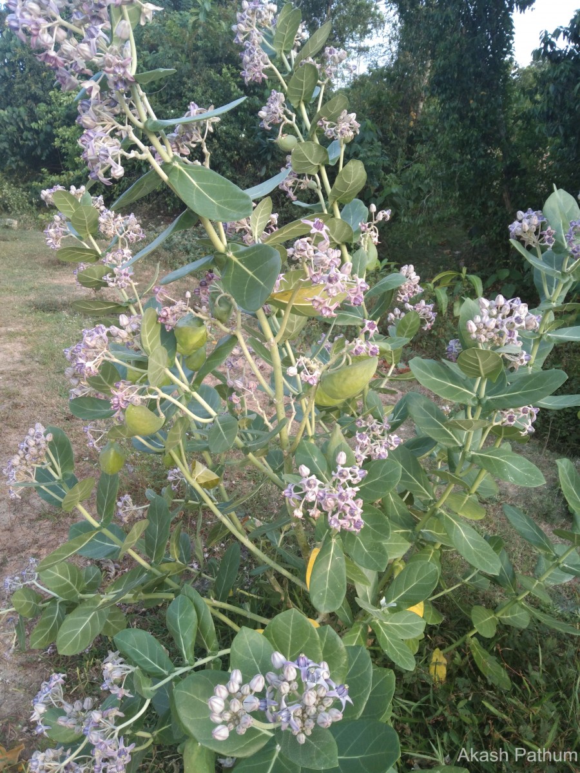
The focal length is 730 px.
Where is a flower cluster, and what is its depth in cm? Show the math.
Location: (282, 699)
Opposite edges: (209, 708), (347, 689)
Size in pixels = sqrt((347 - 209)^2 + (708 - 689)^2) = 139 px
Actual size ≈ 13.4 cm
Distance = focal length * actual size / size in pixels = 730 * 13.4 / 139 = 70.4 cm
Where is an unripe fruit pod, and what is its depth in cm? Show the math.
Location: (348, 379)
Opposite edges: (324, 391), (378, 362)
Size in pixels = sqrt((378 - 324)^2 + (391 - 362)^2) = 61 px
Actual size ≈ 7.5 cm
Distance = focal length * actual size / size in pixels = 730 * 7.5 / 61 = 89.8 cm
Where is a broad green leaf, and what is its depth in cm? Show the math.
Location: (191, 120)
Opposite edges: (147, 129), (245, 98)
Size in pixels = sqrt((245 - 147)^2 + (129 - 98)^2) = 103 px
Actual size ≈ 11.1 cm
Distance = focal length * actual size / size in pixels = 730 * 11.1 / 103 = 78.7 cm
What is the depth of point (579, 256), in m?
1.058
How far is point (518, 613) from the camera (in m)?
1.207
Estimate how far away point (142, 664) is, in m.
0.899
